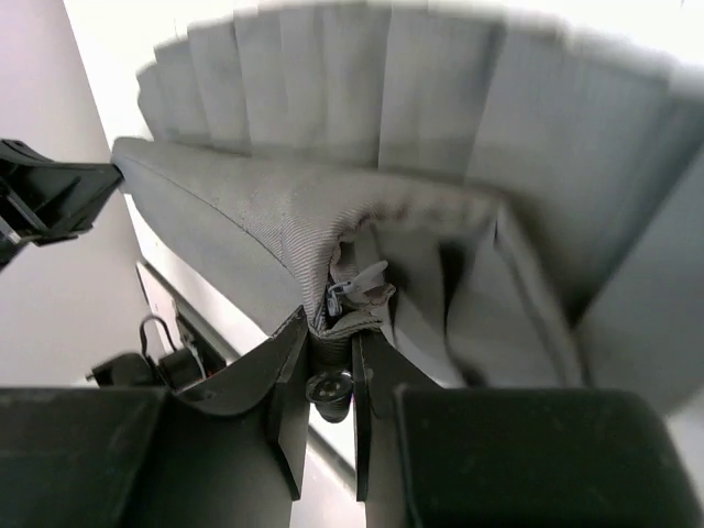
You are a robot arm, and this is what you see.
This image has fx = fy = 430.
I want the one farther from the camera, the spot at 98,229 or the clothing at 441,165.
The spot at 98,229
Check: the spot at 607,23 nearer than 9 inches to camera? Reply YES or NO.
YES
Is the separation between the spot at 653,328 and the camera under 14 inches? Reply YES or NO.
YES
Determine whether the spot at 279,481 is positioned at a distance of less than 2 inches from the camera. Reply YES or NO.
NO
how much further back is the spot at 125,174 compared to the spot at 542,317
8.8 inches
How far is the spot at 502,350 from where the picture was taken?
7.3 inches
